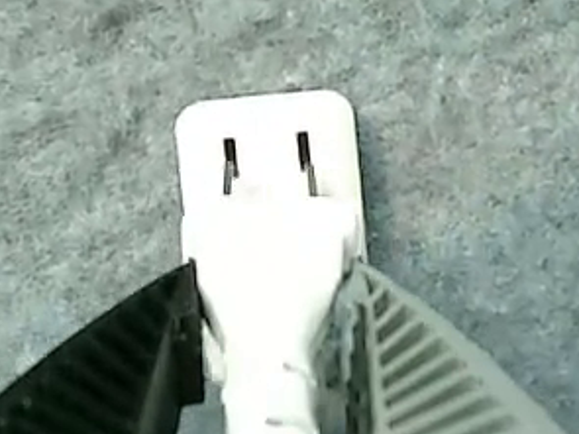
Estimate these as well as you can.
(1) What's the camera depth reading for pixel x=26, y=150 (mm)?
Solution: around 160 mm
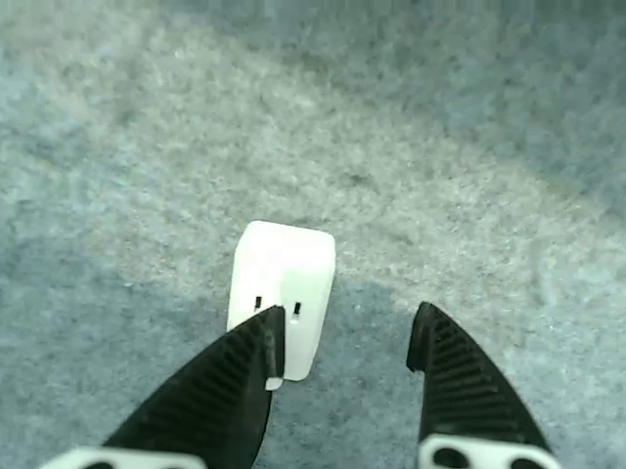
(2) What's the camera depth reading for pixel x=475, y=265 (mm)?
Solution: around 157 mm
